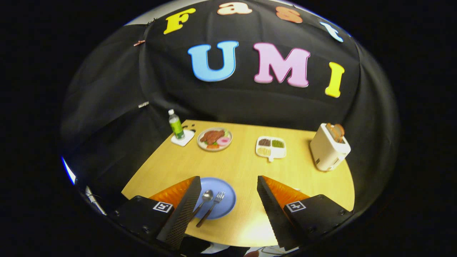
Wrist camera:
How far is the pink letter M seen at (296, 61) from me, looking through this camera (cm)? 49.7 centimetres
